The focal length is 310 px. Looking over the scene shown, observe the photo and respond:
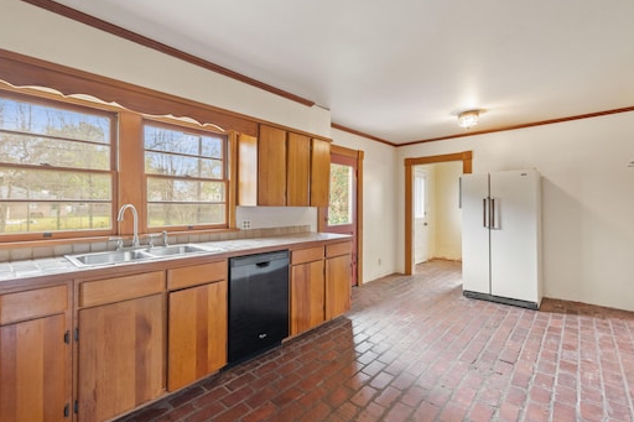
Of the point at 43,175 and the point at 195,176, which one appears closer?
the point at 43,175

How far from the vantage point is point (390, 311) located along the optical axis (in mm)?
3896

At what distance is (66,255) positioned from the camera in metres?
2.07

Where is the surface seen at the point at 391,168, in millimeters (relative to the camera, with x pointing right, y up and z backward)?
(1397, 797, -5866)

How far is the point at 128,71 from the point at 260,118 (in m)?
1.23

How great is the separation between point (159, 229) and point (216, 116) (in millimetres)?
1113

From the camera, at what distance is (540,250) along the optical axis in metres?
4.32

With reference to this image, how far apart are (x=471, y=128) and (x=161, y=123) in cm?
414

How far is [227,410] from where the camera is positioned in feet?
6.58

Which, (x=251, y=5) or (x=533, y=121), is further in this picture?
(x=533, y=121)

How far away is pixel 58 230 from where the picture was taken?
6.95 ft

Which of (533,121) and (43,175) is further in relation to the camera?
(533,121)

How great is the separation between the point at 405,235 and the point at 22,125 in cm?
537

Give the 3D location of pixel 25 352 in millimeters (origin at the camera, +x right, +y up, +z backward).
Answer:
(-1482, -716, -1486)

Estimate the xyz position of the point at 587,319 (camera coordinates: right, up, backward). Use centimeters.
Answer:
(309, -125, -369)

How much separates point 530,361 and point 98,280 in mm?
3379

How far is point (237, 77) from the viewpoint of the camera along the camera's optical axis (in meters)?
2.84

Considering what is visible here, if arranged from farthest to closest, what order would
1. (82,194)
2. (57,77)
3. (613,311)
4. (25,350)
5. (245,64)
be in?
(613,311), (245,64), (82,194), (57,77), (25,350)

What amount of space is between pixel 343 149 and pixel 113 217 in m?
3.27

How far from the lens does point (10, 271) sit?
1.59m

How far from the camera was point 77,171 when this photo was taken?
7.14ft

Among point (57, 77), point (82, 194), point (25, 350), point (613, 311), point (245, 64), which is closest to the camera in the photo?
point (25, 350)

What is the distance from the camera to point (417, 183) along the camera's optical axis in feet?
23.4
